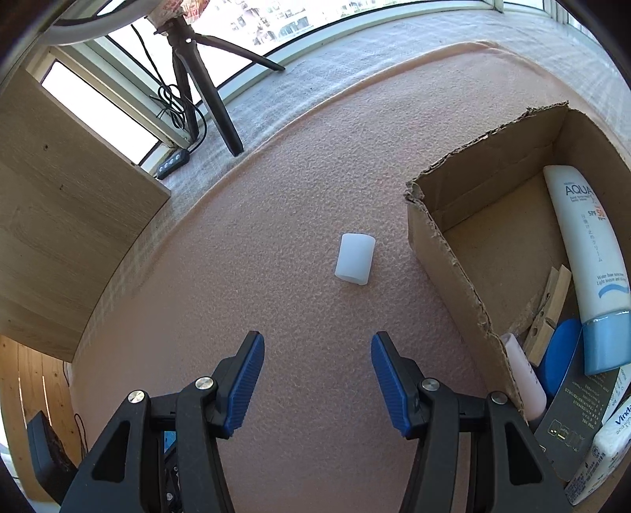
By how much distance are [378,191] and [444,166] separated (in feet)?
0.258

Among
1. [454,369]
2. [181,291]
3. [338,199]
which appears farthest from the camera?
[181,291]

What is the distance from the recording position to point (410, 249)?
0.470 feet

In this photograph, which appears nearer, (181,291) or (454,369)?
(454,369)

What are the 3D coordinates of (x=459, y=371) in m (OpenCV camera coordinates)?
(0.082, 0.056, 0.113)

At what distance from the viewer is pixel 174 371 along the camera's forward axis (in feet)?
0.618

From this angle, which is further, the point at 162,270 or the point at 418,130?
the point at 162,270

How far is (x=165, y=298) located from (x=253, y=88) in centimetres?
32.1

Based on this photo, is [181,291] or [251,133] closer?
[181,291]

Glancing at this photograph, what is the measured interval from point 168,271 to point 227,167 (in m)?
0.128

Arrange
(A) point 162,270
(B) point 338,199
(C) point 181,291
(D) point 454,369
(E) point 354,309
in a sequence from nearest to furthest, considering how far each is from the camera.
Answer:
1. (D) point 454,369
2. (E) point 354,309
3. (B) point 338,199
4. (C) point 181,291
5. (A) point 162,270

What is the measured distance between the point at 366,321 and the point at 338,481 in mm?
112

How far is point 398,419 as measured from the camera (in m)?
0.068

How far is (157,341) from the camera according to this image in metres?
0.207

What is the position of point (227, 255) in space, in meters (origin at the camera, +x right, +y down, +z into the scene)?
(-0.075, -0.016, 0.196)

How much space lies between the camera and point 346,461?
0.120m

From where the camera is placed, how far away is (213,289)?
193 millimetres

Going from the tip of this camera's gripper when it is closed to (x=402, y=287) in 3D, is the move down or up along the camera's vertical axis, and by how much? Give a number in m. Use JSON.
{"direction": "up", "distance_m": 0.028}

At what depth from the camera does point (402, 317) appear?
0.135 m

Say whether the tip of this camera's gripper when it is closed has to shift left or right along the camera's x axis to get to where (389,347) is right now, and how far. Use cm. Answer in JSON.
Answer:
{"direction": "right", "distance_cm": 3.1}

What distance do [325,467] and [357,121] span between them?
274 mm

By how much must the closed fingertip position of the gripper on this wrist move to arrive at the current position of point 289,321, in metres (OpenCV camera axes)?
(-0.019, -0.005, 0.031)

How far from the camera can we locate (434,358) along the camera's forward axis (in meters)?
0.121

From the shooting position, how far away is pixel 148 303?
22.8cm

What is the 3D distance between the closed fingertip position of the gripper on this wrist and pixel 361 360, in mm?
30

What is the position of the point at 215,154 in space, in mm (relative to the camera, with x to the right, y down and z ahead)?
(-125, -148, 257)

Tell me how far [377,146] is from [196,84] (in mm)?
202
